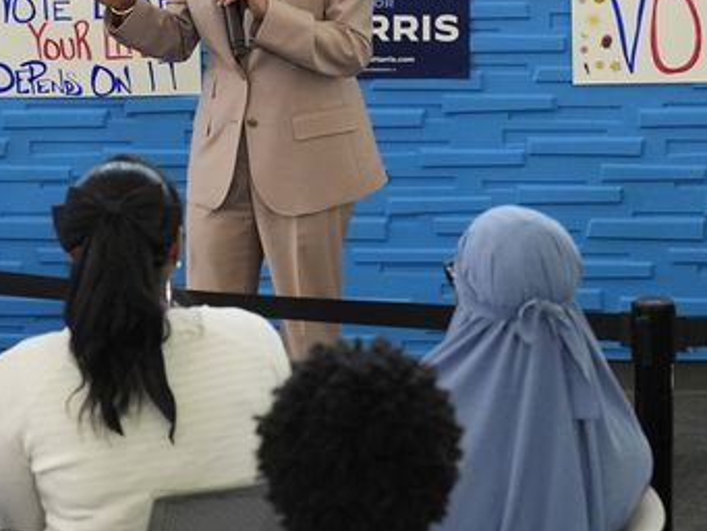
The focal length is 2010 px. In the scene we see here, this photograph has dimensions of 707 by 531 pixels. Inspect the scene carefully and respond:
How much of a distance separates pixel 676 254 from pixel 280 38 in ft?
7.19

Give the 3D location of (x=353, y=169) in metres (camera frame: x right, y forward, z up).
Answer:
(0.00, 4.66, 0.22)

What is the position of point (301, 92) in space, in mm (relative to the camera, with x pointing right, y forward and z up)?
(-118, 4599, 396)

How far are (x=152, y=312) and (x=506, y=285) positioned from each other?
0.51 meters

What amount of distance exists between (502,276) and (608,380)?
0.22 metres

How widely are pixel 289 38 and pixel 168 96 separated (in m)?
1.81

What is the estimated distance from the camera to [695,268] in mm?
6243

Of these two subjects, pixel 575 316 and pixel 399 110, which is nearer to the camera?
pixel 575 316

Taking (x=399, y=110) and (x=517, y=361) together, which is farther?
(x=399, y=110)

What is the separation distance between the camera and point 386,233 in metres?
6.26

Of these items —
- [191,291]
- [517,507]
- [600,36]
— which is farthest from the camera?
[600,36]

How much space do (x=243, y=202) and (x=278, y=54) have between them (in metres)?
0.38

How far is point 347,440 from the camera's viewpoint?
1916 millimetres

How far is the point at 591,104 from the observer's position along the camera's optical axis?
20.3 feet

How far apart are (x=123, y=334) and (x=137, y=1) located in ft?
6.38

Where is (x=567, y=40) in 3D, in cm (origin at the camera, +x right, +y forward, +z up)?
(66, 616, 69)

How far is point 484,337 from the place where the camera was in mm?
2796

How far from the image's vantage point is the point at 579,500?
8.84 feet

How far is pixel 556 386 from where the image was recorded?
9.02 ft

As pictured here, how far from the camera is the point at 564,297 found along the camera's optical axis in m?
2.81

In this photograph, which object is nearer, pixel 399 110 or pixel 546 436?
pixel 546 436

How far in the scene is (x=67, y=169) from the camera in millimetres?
6287

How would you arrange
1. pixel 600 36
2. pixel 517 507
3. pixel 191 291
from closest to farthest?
pixel 517 507 < pixel 191 291 < pixel 600 36
